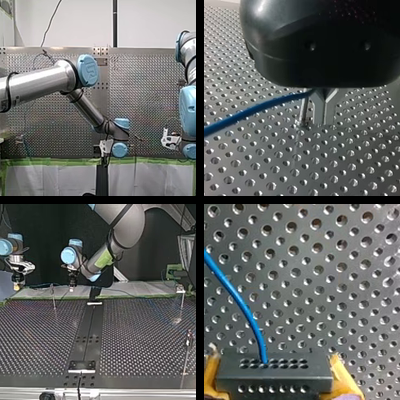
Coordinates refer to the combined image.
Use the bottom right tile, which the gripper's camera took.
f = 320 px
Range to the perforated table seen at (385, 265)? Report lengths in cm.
29.0
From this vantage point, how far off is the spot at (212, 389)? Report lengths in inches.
4.4
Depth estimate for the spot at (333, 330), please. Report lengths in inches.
12.6
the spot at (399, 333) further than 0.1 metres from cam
Yep.
